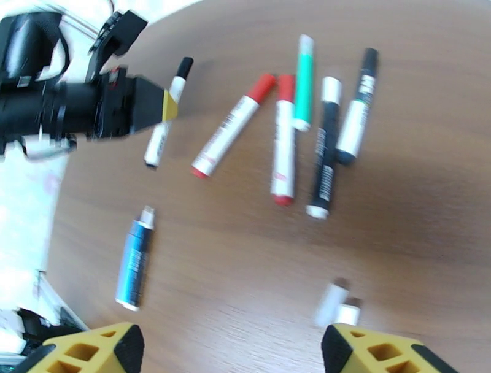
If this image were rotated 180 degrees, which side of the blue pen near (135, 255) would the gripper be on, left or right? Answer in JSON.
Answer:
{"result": "left"}
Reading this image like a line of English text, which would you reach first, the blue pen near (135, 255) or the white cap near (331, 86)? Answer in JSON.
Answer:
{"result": "the blue pen"}
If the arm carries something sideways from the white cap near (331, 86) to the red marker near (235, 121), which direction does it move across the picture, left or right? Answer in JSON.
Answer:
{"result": "left"}
